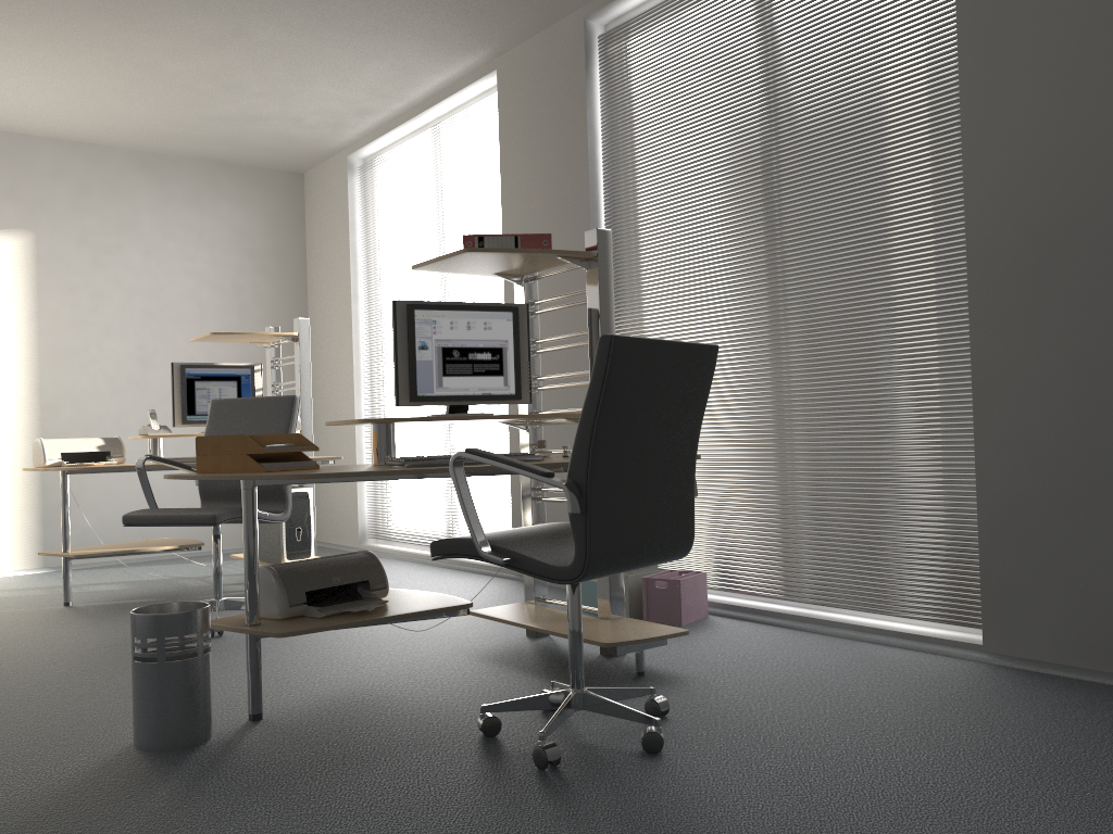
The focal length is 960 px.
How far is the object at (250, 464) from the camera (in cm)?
304.3
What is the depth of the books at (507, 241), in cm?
360.9
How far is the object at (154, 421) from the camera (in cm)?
552.6
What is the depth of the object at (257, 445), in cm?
304.4
